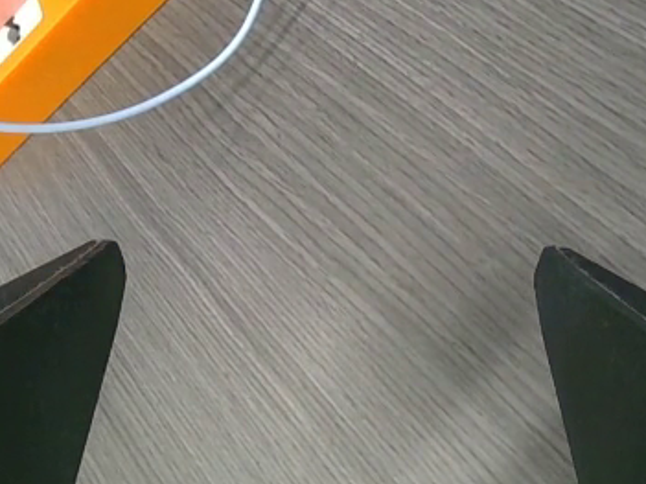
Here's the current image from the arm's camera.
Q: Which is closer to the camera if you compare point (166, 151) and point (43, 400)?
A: Point (43, 400).
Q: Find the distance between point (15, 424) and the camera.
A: 10.6 centimetres.
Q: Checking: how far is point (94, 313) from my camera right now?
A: 13.7 centimetres.
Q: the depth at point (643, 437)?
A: 9.9 centimetres.
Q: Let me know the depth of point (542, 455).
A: 19.2 centimetres.
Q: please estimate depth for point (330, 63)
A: 24.3 centimetres.
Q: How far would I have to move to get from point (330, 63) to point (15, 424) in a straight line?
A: 16.8 centimetres.
